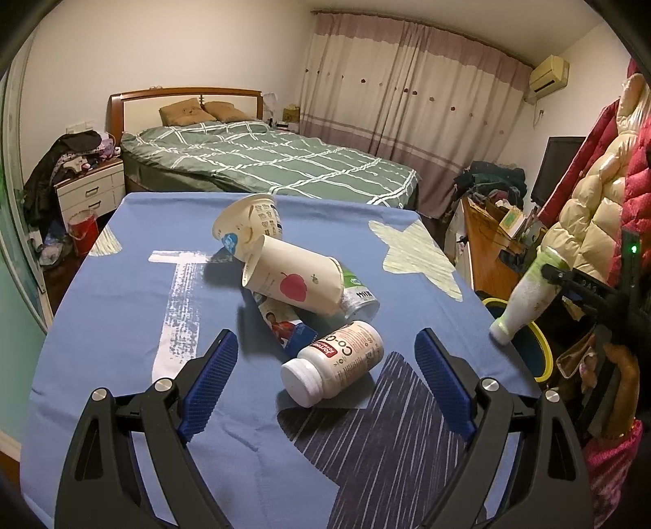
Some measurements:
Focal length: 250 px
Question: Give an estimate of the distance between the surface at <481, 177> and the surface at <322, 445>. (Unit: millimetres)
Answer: 2506

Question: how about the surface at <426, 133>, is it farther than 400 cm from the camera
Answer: no

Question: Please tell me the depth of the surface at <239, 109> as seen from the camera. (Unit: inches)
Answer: 94.8

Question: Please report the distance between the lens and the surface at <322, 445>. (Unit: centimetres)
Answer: 16.3

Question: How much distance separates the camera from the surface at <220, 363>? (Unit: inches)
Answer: 3.7

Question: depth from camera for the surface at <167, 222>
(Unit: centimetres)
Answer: 34.9

